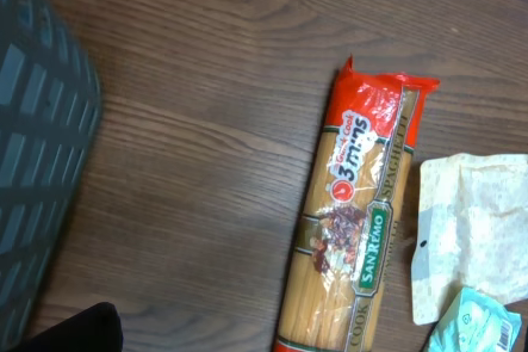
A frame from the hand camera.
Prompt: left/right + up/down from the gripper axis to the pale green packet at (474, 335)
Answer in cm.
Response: It's 14.0 centimetres right and 19.7 centimetres down in the gripper's frame.

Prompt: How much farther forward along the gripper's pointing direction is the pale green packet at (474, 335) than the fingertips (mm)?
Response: Close to 180 millimetres.

